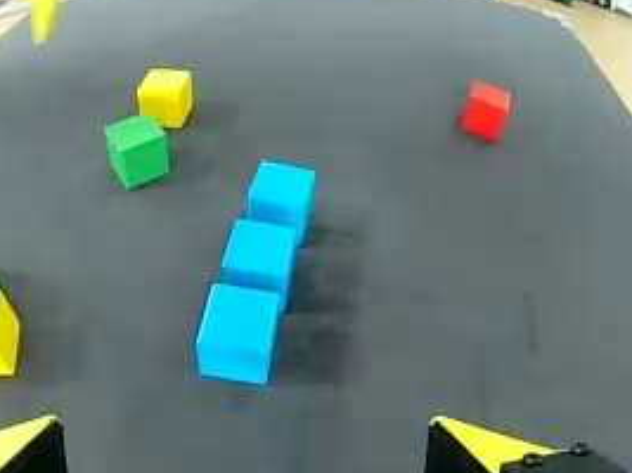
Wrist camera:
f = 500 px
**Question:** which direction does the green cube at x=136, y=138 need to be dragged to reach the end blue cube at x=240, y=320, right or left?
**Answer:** Right

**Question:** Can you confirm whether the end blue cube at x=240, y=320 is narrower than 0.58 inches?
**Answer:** No

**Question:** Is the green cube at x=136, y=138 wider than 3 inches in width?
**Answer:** No

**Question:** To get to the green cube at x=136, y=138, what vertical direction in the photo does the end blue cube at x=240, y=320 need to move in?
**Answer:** Up

